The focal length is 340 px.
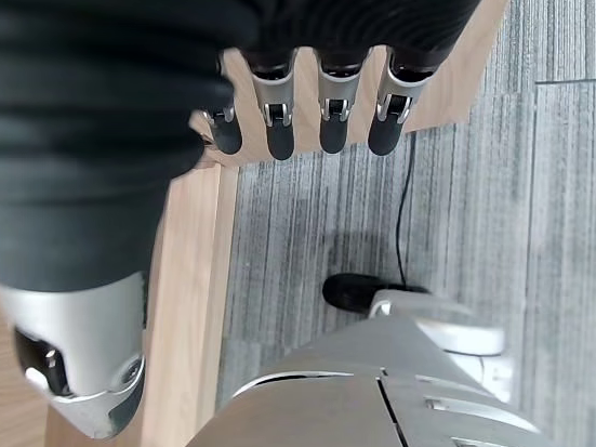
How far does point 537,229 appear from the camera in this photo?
1.817ft

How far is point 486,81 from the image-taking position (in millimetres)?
587

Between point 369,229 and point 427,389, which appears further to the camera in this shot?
point 369,229

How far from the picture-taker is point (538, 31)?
1.892 feet

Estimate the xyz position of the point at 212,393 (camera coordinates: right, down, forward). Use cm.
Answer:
(-16.4, 32.4, 63.5)

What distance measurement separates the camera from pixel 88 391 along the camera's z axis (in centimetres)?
7.6

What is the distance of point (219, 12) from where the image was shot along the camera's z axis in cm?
4.9

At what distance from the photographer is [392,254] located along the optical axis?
0.600 m

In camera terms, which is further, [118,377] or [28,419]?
[28,419]

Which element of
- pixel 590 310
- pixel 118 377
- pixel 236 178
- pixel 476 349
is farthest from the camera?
pixel 236 178

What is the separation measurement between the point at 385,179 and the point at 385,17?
56.0 centimetres

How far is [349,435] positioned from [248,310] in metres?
0.565

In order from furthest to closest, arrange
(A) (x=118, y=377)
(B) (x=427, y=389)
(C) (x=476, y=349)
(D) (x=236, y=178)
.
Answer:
1. (D) (x=236, y=178)
2. (C) (x=476, y=349)
3. (B) (x=427, y=389)
4. (A) (x=118, y=377)

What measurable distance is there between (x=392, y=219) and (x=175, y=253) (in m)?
0.402

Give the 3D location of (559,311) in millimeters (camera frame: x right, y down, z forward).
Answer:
(384, 130, 536)

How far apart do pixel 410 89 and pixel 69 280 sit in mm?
131

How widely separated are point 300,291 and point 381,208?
21.0 cm

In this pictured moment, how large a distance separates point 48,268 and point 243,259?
62.0 cm

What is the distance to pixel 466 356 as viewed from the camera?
28.7 centimetres

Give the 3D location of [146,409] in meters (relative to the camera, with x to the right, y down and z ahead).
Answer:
(-0.282, 0.347, 0.610)

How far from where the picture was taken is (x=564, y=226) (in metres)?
0.546

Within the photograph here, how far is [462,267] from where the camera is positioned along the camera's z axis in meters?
0.572
